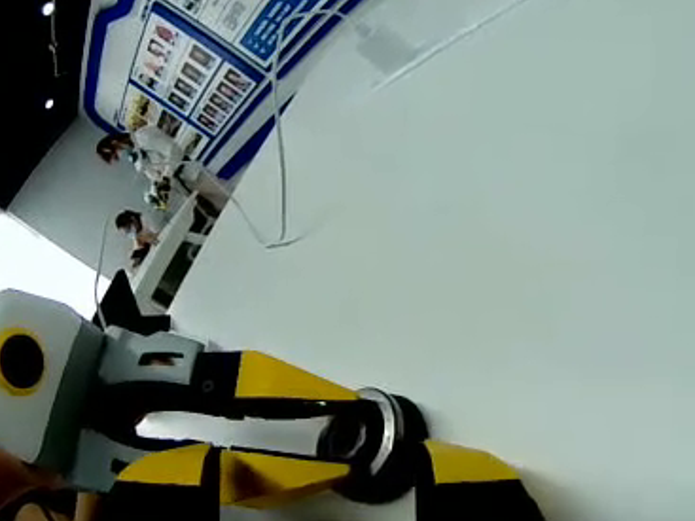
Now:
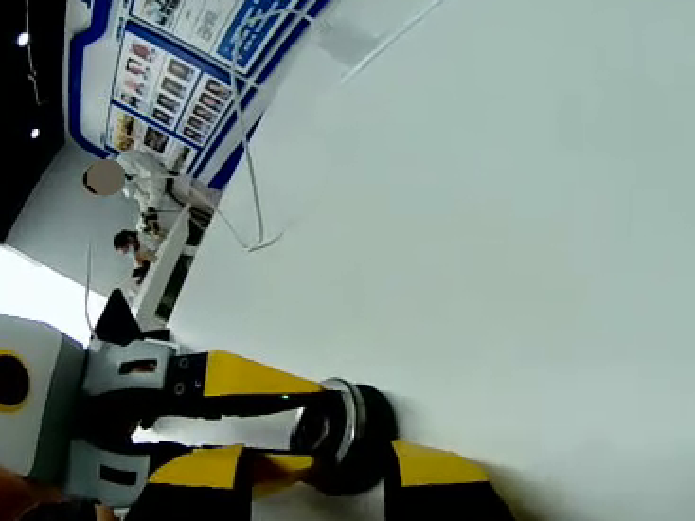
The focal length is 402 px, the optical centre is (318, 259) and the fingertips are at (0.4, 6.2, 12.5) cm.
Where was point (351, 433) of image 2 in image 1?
[389, 444]
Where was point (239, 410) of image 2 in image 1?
[266, 412]
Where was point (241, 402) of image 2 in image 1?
[273, 405]
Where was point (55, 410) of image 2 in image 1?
[68, 396]
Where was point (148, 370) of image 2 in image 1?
[170, 363]
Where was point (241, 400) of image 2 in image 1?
[274, 403]
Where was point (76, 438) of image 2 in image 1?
[87, 427]
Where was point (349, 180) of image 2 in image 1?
[380, 192]
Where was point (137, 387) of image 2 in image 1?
[159, 380]
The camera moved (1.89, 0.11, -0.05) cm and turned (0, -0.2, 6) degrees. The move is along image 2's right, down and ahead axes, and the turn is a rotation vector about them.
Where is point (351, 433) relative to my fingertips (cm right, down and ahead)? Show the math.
Match in image 1: (389, 444)
Lens distortion: too large to triangulate
Depth ≈ 12.1 cm
Right of the camera ≈ 1.1 cm
Down from the camera ≈ 5.6 cm
From the fingertips = (right, down, depth) - fingertips = (1.1, 5.6, 12.1) - (0.4, 6.2, 12.5) = (0.7, -0.6, -0.4) cm
Between the fingers? yes
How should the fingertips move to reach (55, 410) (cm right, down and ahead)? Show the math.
Match in image 1: (68, 396)
Lens distortion: too large to triangulate
Depth ≈ 13.9 cm
Right of the camera ≈ -11.4 cm
Down from the camera ≈ 6.6 cm
From the fingertips = (right, down, depth) - fingertips = (-11.4, 6.6, 13.9) - (0.4, 6.2, 12.5) = (-11.8, 0.4, 1.4) cm
Between the fingers? no
